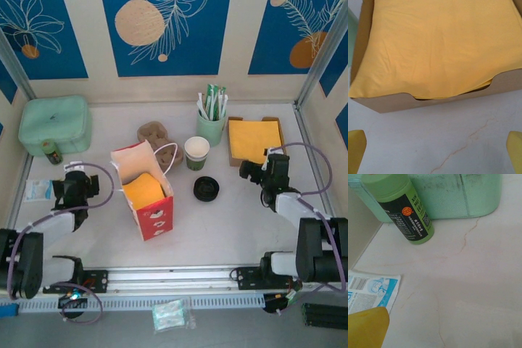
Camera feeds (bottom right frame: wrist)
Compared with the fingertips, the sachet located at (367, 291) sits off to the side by 12.7 centimeters to the left.
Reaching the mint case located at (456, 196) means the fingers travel 0.3 centimeters to the left, 6.8 centimeters up and 15.7 centimeters forward.
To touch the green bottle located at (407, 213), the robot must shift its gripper 6.6 centimeters to the left, 4.7 centimeters up and 12.5 centimeters forward.
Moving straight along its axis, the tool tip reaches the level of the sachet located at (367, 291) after 9.0 centimeters.
